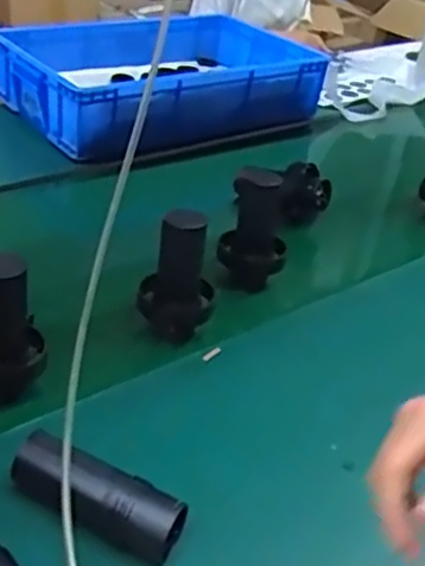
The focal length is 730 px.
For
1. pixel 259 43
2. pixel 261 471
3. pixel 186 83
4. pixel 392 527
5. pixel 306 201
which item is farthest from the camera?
pixel 259 43

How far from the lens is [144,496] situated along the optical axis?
66.7cm

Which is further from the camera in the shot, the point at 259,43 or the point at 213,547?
the point at 259,43

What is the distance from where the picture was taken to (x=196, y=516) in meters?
0.74

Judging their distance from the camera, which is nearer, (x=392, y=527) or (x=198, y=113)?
(x=392, y=527)

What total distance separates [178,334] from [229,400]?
12.9 centimetres

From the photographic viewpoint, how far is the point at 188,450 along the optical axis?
791mm

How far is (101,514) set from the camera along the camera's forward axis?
0.67 meters

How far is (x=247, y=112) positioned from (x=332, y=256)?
2.101 ft

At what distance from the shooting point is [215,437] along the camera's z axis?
0.81 meters

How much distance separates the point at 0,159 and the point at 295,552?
3.186 ft

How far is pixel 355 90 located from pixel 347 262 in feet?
1.63

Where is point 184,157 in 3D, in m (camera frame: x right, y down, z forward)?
(-0.058, -0.261, 1.503)

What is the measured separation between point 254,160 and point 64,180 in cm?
53.5

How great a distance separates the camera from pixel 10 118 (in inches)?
58.57

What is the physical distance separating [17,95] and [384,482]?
1212 millimetres

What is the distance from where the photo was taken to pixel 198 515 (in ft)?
2.42

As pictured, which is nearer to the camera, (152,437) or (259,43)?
(152,437)

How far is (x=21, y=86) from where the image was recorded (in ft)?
4.68

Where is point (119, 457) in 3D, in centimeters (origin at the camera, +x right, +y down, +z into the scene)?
(-9.7, 17.8, 76.6)

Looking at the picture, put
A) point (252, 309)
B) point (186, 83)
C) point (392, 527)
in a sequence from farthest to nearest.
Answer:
1. point (186, 83)
2. point (252, 309)
3. point (392, 527)

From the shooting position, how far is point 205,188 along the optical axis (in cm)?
158.0

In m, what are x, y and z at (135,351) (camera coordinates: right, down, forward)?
(-0.101, 0.089, 0.970)
